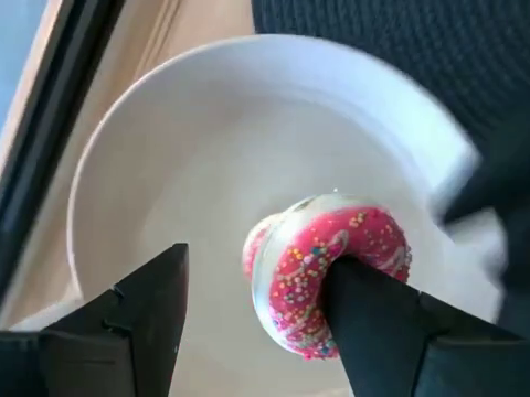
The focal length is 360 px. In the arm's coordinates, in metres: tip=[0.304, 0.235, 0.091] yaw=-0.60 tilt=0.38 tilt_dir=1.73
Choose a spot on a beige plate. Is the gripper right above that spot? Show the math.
Beige plate: at (204, 156)
Spot straight below the gripper: (261, 264)
Error right in the image ≈ -0.040 m
Error up in the image ≈ 0.038 m
Image right, in the arm's axes = (cos(yaw), sin(yaw)) = (cos(-0.60), sin(-0.60)) = (0.825, -0.565)
Image up, in the arm's axes = (-sin(yaw), cos(yaw)) = (0.565, 0.825)
Move = error right × image right + error up × image up = -0.040 × (0.825, -0.565) + 0.038 × (0.565, 0.825) = (-0.012, 0.054) m
Goal = tip + move = (0.304, 0.235) + (-0.012, 0.054) = (0.292, 0.289) m
Distance to move = √((-0.012)² + 0.054²) = 0.055 m
Lined up (within 0.02 m)? 0.055 ≥ 0.02, so no
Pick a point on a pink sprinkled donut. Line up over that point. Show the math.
Pink sprinkled donut: at (297, 280)
Spot straight below the gripper: (261, 264)
Error right in the image ≈ 0.013 m
Error up in the image ≈ 0.003 m
Image right, in the arm's axes = (cos(yaw), sin(yaw)) = (cos(-0.60), sin(-0.60)) = (0.825, -0.565)
Image up, in the arm's axes = (-sin(yaw), cos(yaw)) = (0.565, 0.825)
Move = error right × image right + error up × image up = 0.013 × (0.825, -0.565) + 0.003 × (0.565, 0.825) = (0.012, -0.005) m
Goal = tip + move = (0.304, 0.235) + (0.012, -0.005) = (0.316, 0.230) m
Distance to move = √(0.012² + (-0.005)²) = 0.013 m
Already lined up (within 0.02 m)? 0.013 < 0.02, so yes
